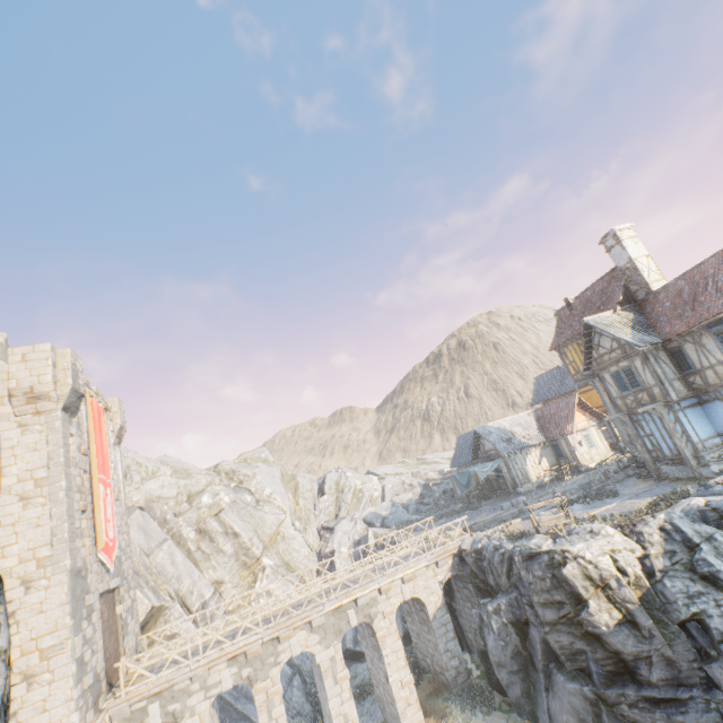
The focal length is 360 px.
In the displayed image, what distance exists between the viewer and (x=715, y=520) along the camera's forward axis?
44.6 feet

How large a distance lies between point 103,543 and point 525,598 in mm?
19239

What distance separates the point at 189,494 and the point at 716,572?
3564 cm

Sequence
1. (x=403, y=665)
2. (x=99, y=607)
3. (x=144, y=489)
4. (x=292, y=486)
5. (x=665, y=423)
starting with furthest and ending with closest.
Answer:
1. (x=292, y=486)
2. (x=144, y=489)
3. (x=665, y=423)
4. (x=403, y=665)
5. (x=99, y=607)

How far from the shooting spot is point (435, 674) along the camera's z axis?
1981 centimetres

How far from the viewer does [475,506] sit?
30719mm

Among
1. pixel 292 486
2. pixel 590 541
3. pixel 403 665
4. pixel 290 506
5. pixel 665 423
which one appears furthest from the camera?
pixel 292 486

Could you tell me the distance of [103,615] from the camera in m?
16.5

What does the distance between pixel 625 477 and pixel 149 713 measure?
28.3 m

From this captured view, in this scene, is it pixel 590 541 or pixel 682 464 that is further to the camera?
pixel 682 464

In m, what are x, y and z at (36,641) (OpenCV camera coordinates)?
(-11.50, 9.90, 12.80)

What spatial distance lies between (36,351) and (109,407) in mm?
7404

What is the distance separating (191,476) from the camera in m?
36.4

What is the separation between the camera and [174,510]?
31969 millimetres

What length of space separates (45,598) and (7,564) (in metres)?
1.90

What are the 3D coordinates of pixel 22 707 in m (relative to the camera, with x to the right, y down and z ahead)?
(-11.37, 11.60, 12.11)

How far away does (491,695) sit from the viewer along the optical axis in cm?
1738

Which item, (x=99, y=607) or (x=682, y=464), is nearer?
(x=99, y=607)

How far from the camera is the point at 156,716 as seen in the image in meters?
14.7

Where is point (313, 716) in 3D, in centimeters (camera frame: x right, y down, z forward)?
(-309, 2284, 2323)

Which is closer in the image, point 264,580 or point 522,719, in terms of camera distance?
point 522,719

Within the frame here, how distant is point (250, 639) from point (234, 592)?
15232mm

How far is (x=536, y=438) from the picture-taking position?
33.7 metres
